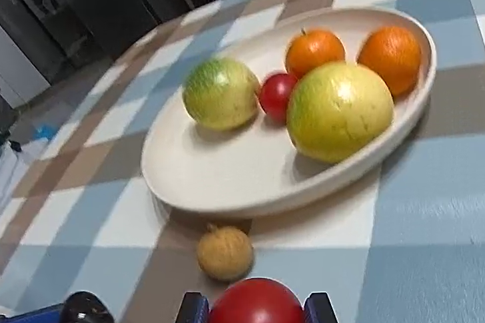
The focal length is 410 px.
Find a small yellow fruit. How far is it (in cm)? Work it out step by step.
Position in the image: (226, 251)
Endpoints: (196, 253), (253, 255)
Apparent size = √((253 − 196)² + (255 − 253)²) = 57 px
Real size ≈ 2.6 cm
Distance = focal length × real size ÷ apparent size = 410 × 2.6 ÷ 57 = 18.7 cm
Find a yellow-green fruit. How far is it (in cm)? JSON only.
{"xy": [340, 106], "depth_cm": 17.3}
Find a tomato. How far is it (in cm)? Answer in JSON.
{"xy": [255, 320], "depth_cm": 11.5}
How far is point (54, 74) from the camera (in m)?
2.87
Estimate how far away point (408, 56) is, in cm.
19.8
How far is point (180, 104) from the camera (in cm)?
30.4
